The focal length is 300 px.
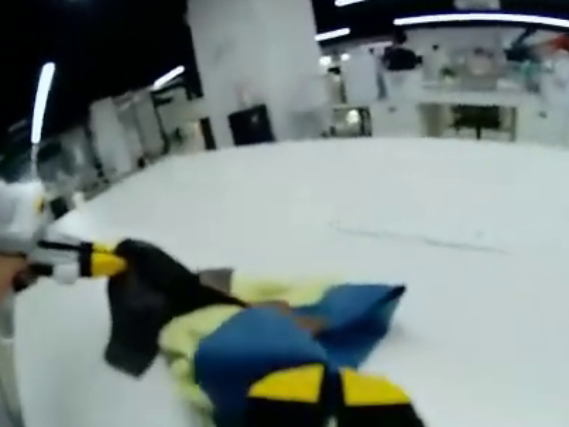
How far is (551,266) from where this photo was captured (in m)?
0.256

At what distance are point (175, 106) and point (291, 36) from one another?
356.9 cm

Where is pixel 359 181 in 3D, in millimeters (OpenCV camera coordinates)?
(167, -73, 652)

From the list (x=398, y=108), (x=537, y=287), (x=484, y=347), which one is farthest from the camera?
(x=398, y=108)

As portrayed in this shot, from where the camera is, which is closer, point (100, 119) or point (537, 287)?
point (537, 287)

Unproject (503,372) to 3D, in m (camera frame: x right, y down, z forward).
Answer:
(0.184, 0.136, 0.176)

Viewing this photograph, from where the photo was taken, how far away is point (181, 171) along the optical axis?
4.351 ft

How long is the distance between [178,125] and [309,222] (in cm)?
580.2

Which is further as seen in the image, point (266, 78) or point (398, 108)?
point (266, 78)

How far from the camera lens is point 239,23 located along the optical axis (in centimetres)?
256.3

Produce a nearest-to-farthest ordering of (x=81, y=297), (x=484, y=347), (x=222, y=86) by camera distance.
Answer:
(x=484, y=347)
(x=81, y=297)
(x=222, y=86)

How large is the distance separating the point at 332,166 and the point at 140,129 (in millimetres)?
5920

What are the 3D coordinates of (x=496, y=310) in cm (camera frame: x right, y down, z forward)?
(21.7, 9.9, 23.9)

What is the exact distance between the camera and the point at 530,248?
300 millimetres

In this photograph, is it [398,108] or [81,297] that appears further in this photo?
[398,108]

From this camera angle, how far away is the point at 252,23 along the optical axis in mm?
2497

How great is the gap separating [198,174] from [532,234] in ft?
3.612

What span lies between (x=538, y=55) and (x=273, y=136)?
5.523 m

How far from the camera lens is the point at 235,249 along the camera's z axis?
0.507 meters

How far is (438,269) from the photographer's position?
0.327 m

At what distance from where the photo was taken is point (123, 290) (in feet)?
1.048

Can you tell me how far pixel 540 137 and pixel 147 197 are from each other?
2390 mm

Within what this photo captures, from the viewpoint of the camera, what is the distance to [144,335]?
303mm
